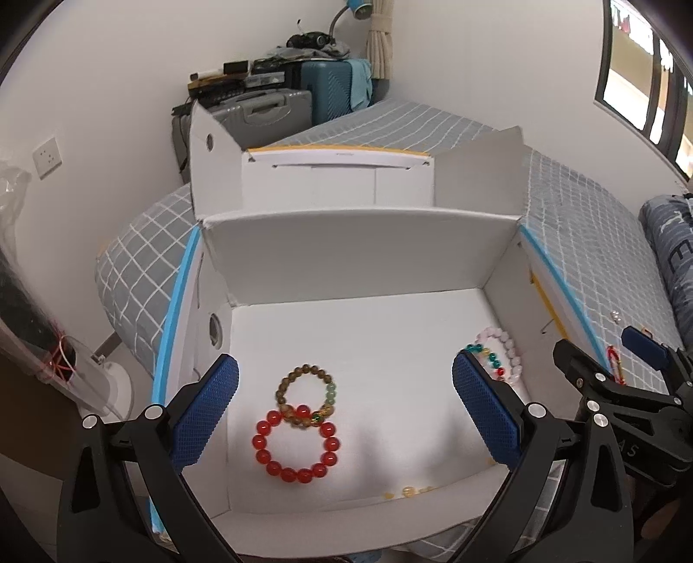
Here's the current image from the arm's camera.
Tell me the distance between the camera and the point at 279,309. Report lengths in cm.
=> 28.9
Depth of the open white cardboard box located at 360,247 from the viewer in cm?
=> 25.1
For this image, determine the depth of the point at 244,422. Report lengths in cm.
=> 20.7
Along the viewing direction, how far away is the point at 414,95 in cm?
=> 100.9
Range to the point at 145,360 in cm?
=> 26.1
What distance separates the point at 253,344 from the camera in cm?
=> 25.9
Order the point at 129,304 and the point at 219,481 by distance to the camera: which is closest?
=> point at 219,481
